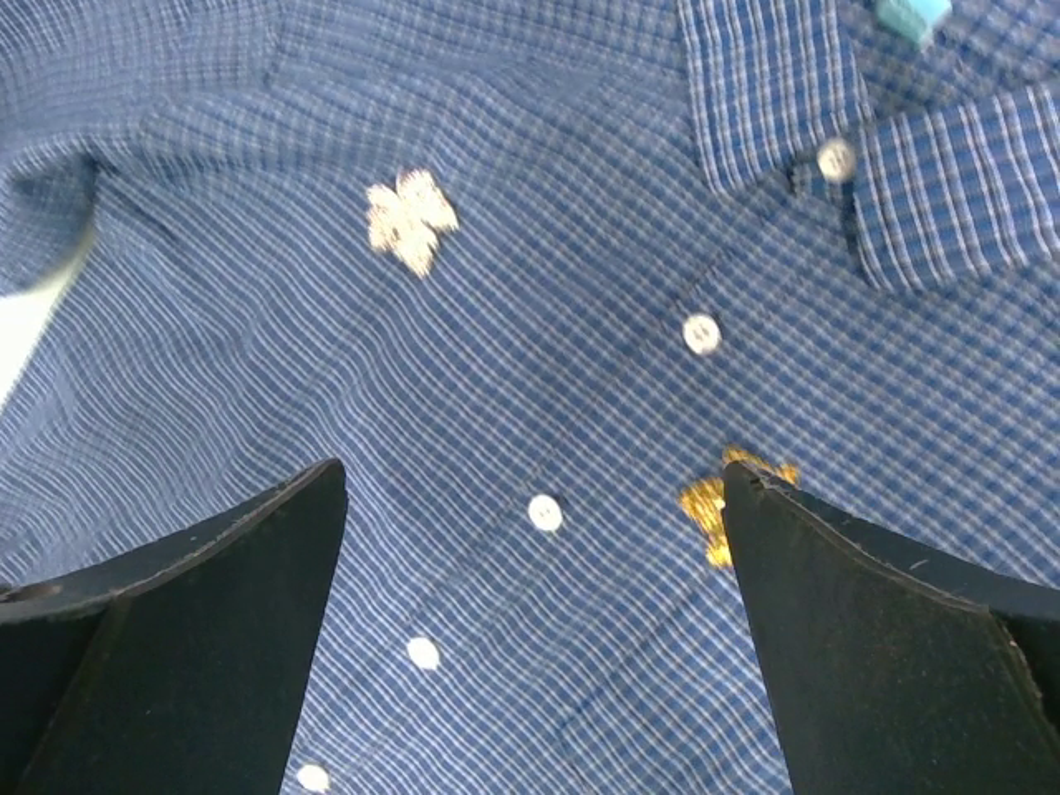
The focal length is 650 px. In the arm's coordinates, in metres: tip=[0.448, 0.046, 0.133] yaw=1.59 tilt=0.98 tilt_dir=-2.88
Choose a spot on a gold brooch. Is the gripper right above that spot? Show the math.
Gold brooch: at (406, 216)
Where the gripper would land: (631, 457)
Gap right in the picture ≈ -0.093 m
Gap up in the picture ≈ 0.103 m
Picture right, in the arm's axes = (cos(yaw), sin(yaw)) = (cos(1.59), sin(1.59)) = (-0.019, 1.000)
Picture up, in the arm's axes = (-sin(yaw), cos(yaw)) = (-1.000, -0.019)
Move = gap right * picture right + gap up * picture up = -0.093 * (-0.019, 1.000) + 0.103 * (-1.000, -0.019) = (-0.101, -0.095) m
Target = tip + move = (0.448, 0.046) + (-0.101, -0.095) = (0.347, -0.049) m
Length of the move = sqrt((-0.101)^2 + (-0.095)^2) = 0.139 m
Lined up (within 0.02 m)? 0.139 >= 0.02, so no
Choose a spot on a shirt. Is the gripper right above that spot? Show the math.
Shirt: at (620, 149)
Where the gripper would land: (631, 457)
Gap right in the picture ≈ 0.000 m
Gap up in the picture ≈ 0.115 m
Picture right, in the arm's axes = (cos(yaw), sin(yaw)) = (cos(1.59), sin(1.59)) = (-0.019, 1.000)
Picture up, in the arm's axes = (-sin(yaw), cos(yaw)) = (-1.000, -0.019)
Move = gap right * picture right + gap up * picture up = 0.000 * (-0.019, 1.000) + 0.115 * (-1.000, -0.019) = (-0.115, -0.002) m
Target = tip + move = (0.448, 0.046) + (-0.115, -0.002) = (0.333, 0.044) m
Length of the move = sqrt((-0.115)^2 + (-0.002)^2) = 0.115 m
Lined up (within 0.02 m)? 0.115 >= 0.02, so no
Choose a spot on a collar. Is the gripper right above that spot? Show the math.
Collar: at (958, 181)
Where the gripper would land: (631, 457)
Gap right in the picture ≈ 0.108 m
Gap up in the picture ≈ 0.086 m
Picture right, in the arm's axes = (cos(yaw), sin(yaw)) = (cos(1.59), sin(1.59)) = (-0.019, 1.000)
Picture up, in the arm's axes = (-sin(yaw), cos(yaw)) = (-1.000, -0.019)
Move = gap right * picture right + gap up * picture up = 0.108 * (-0.019, 1.000) + 0.086 * (-1.000, -0.019) = (-0.088, 0.106) m
Target = tip + move = (0.448, 0.046) + (-0.088, 0.106) = (0.360, 0.152) m
Length of the move = sqrt((-0.088)^2 + 0.106^2) = 0.138 m
Lined up (within 0.02 m)? 0.138 >= 0.02, so no
